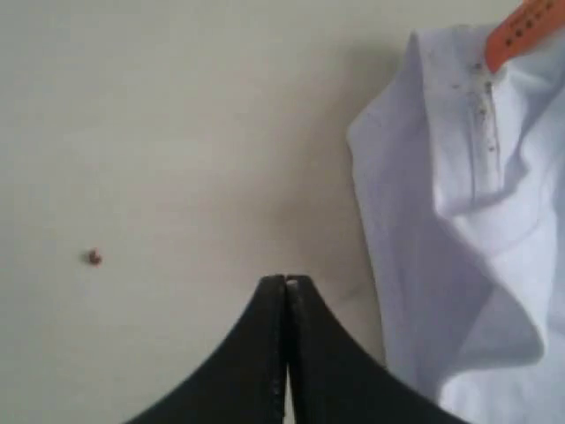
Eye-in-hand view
> Lining up with the tag at (x=521, y=26) — what's the left/right and up/down move for the gripper in meters? No need to be exact.
right: 0.12 m and up: 0.07 m
> Tell me whether the jaws would still fall short of the tag at (x=521, y=26) once pushed 0.2 m along their axis.
no
